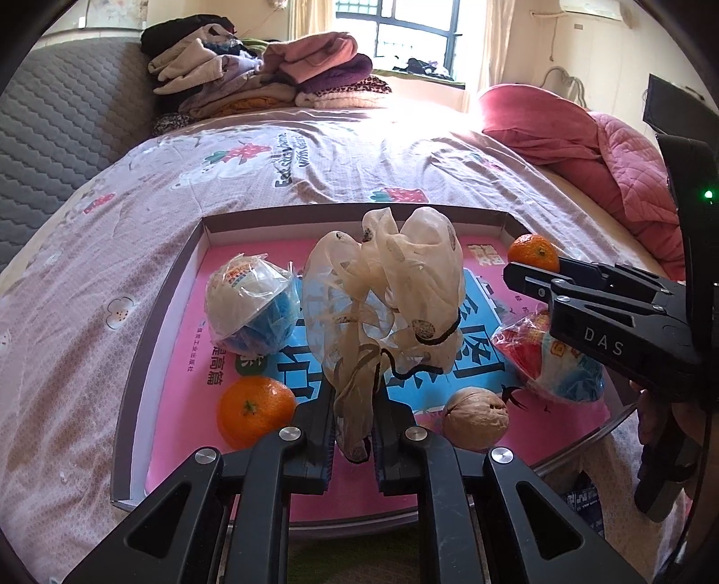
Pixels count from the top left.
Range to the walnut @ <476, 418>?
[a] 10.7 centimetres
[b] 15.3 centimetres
a
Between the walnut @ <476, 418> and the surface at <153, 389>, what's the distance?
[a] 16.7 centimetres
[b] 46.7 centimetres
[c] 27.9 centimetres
a
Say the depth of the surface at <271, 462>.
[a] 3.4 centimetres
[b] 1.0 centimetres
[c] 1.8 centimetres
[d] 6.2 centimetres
d
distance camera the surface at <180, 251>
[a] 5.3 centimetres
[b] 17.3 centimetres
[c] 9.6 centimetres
b
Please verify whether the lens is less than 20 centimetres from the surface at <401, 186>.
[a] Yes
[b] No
b
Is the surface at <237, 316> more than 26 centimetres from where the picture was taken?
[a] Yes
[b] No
b
